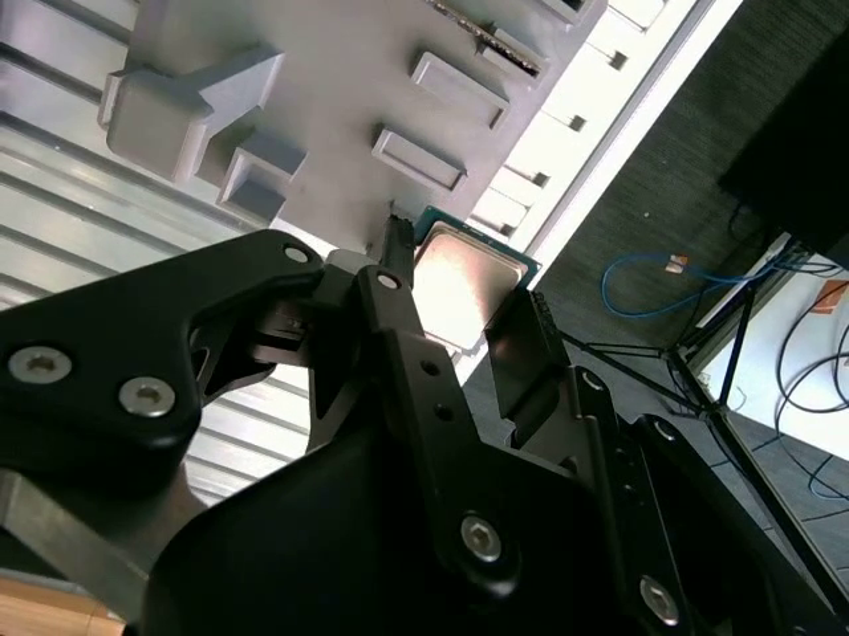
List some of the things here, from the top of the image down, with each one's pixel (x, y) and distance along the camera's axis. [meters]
black monitor: [793, 172], 1.028 m
blue cable: [719, 281], 1.187 m

